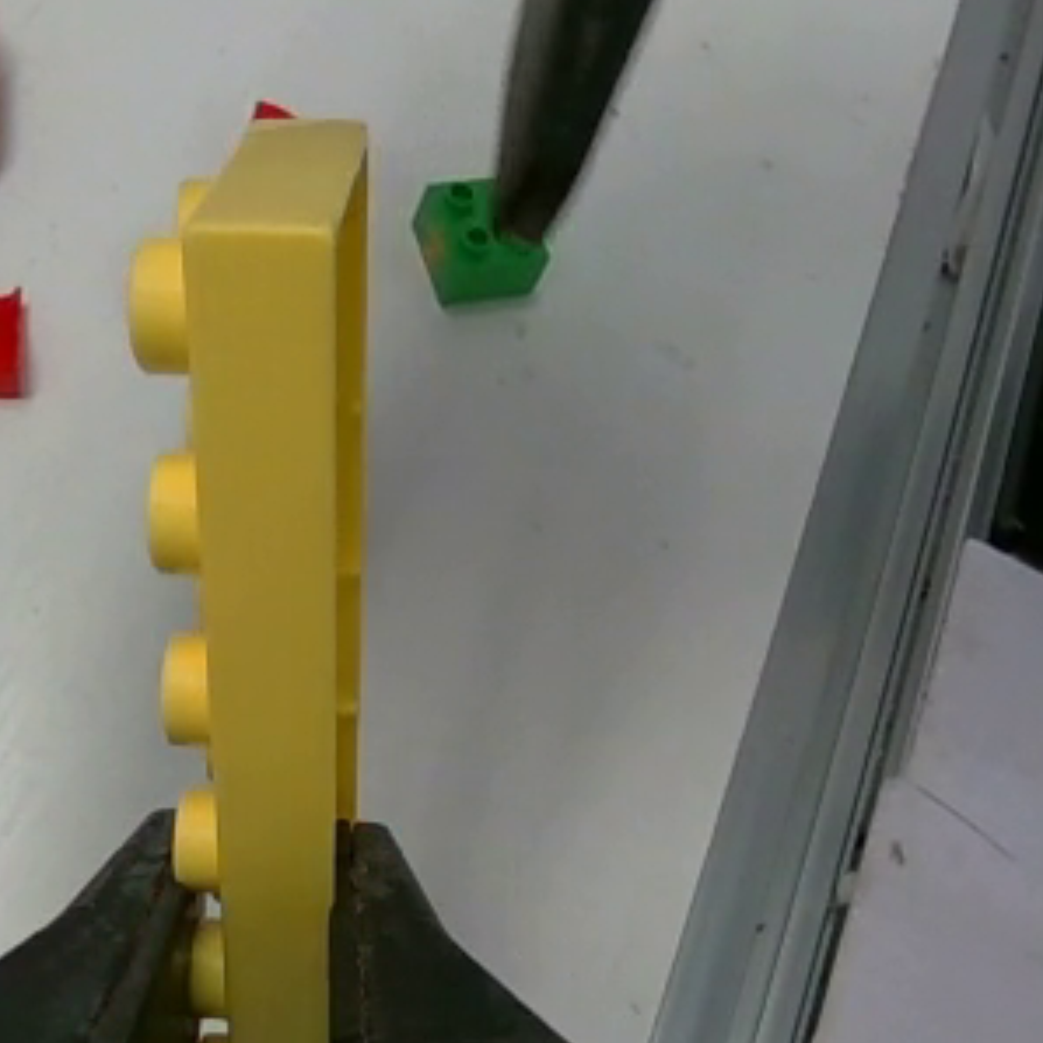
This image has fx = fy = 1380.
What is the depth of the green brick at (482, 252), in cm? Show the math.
True span ≈ 3.6 cm
Opposite edges: (473, 179), (488, 300)
Span in pixels = sqrt((488 - 473)^2 + (300 - 179)^2) = 122 px
Distance = focal length * true span / span in pixels = 1380 * 3.6 / 122 = 40.7 cm
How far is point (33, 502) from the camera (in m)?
0.379
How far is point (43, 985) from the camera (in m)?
0.096
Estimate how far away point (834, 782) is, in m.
0.401
